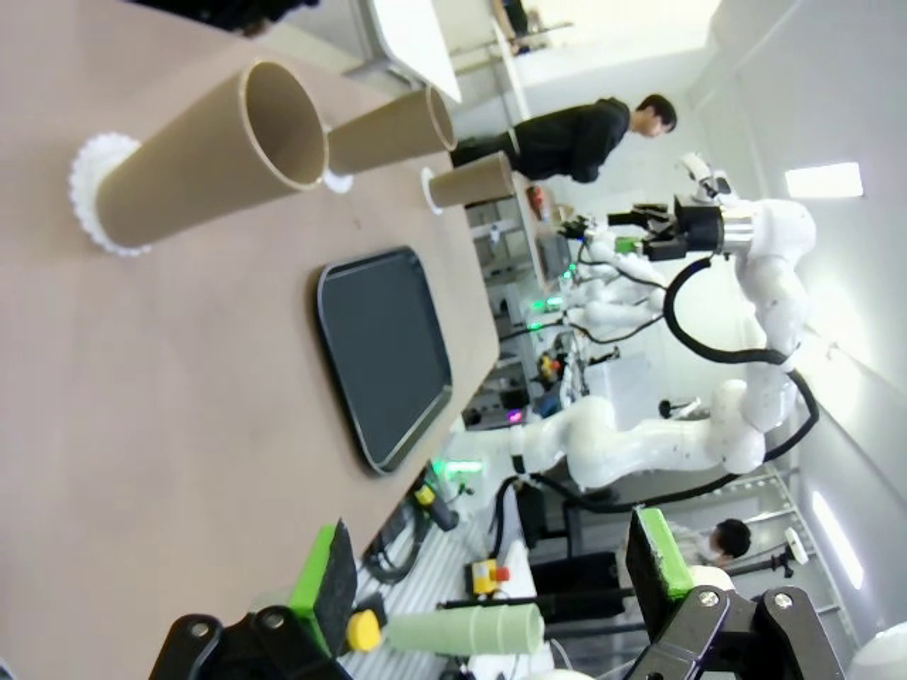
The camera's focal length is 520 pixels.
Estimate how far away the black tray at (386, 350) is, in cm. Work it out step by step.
Physical span ~ 26.1 cm
Opposite edges: (360, 259), (412, 446)
Span in pixels = sqrt((412 - 360)**2 + (446 - 259)**2) = 194 px
Distance from the camera = focal length * physical span / span in pixels = 520 * 26.1 / 194 = 70.0 cm
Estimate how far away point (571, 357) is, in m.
2.957
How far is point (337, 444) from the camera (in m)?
0.542
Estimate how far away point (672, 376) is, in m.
4.650
